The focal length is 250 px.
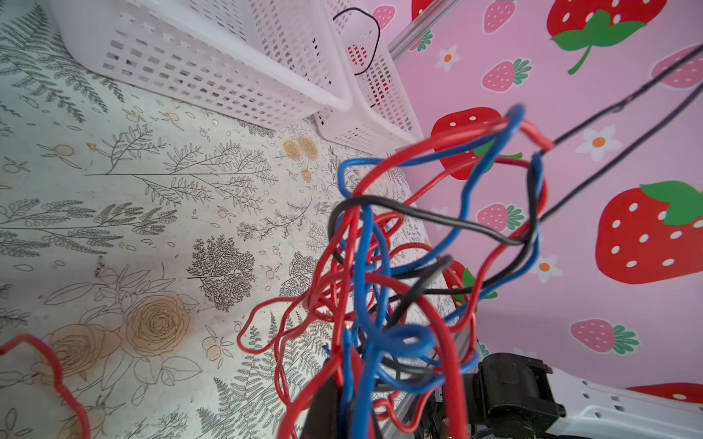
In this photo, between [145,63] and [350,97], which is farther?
[350,97]

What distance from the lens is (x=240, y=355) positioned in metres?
0.204

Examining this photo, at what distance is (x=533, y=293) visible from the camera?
567 mm

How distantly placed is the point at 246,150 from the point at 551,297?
67.7 cm

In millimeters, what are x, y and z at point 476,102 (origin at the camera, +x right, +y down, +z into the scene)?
(342, -303, 622)

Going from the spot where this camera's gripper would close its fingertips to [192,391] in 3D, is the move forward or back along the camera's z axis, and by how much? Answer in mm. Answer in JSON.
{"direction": "forward", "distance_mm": 79}

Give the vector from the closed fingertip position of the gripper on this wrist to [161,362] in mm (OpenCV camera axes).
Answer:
(-121, 32, 72)

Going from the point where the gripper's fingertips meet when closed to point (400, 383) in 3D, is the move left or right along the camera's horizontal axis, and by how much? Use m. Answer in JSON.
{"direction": "right", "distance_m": 0.022}

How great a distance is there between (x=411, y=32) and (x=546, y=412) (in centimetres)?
83.2

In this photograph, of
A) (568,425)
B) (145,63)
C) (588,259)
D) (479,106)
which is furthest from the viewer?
(479,106)

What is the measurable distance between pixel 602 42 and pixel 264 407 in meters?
0.803

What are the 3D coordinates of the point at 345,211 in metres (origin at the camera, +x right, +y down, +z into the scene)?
(0.002, -0.007, 0.091)

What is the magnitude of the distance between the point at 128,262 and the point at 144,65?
0.139 meters

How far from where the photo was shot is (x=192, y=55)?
0.596 ft

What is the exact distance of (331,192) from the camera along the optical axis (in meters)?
0.385

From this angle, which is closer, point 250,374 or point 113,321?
point 113,321

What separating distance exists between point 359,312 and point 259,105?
26.0 centimetres

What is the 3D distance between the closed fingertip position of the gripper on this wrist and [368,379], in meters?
0.032

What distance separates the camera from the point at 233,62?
0.193 meters

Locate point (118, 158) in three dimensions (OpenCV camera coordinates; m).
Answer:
(-0.171, -0.052, 0.189)

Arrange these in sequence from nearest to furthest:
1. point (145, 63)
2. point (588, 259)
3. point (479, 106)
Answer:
1. point (145, 63)
2. point (588, 259)
3. point (479, 106)

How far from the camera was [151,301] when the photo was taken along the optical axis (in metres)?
0.173

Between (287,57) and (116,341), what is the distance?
353 mm

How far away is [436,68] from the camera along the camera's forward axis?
26.71 inches

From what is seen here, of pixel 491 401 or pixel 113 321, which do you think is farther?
pixel 491 401

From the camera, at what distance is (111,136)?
7.47 inches

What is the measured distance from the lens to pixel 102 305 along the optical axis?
0.154 metres
